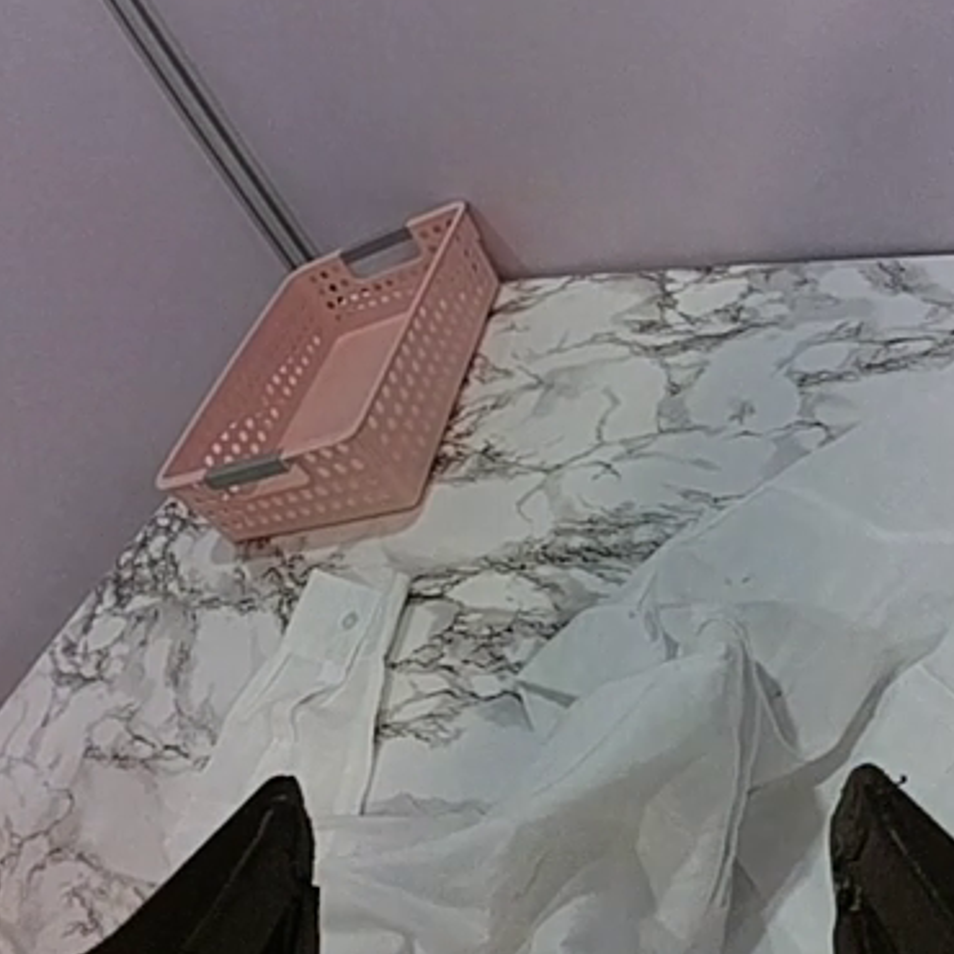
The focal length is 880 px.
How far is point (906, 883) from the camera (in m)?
0.069
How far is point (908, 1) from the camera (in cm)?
42.7
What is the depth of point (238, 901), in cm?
6.9
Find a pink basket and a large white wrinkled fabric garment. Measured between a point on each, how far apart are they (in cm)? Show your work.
Pink basket: at (290, 395), depth ≈ 77.8 cm
Large white wrinkled fabric garment: at (908, 609), depth ≈ 34.7 cm
Offset in the image plane ≈ 40.3 cm
Depth offset = 77.8 - 34.7 = 43.1 cm
Straight-line distance = sqrt(offset in the image plane^2 + depth offset^2) = sqrt(40.3^2 + 43.1^2) = 59.0 cm
